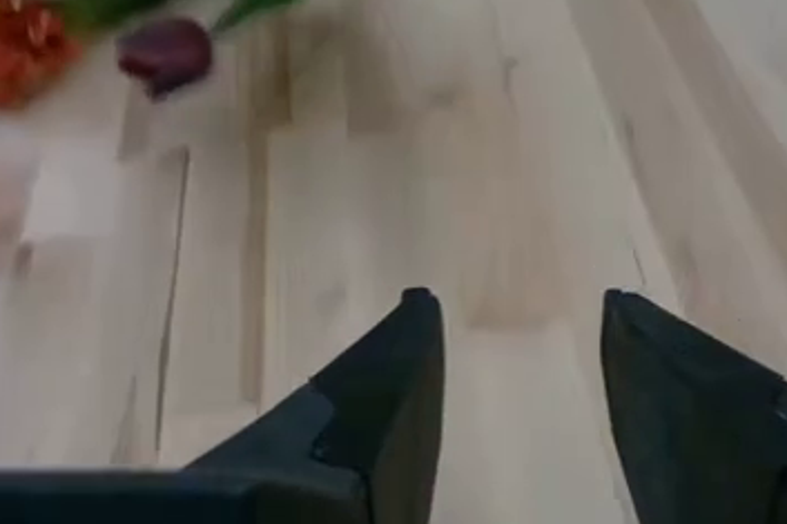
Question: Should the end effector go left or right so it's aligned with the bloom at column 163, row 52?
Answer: left

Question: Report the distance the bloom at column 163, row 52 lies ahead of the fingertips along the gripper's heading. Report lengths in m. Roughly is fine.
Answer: 0.32

